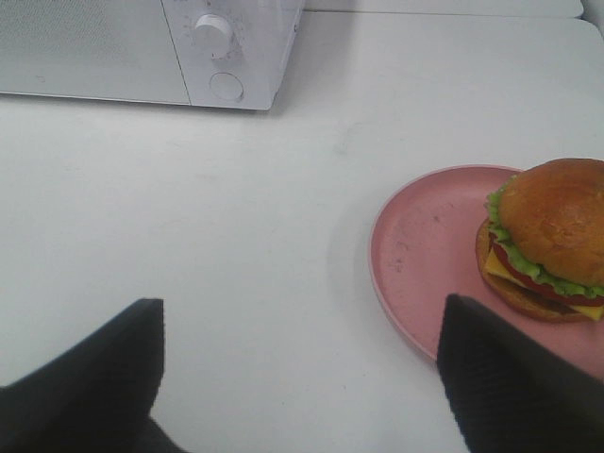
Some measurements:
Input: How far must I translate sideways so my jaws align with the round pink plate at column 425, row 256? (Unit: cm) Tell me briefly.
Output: Estimate: 11.1 centimetres to the right.
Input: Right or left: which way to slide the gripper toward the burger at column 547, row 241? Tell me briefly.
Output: Right for the burger at column 547, row 241.
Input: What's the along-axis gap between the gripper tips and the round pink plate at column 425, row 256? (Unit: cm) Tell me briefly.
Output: It's 26.0 centimetres.
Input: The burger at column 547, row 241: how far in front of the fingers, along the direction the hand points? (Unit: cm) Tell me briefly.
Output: I'd say 17.1 centimetres.
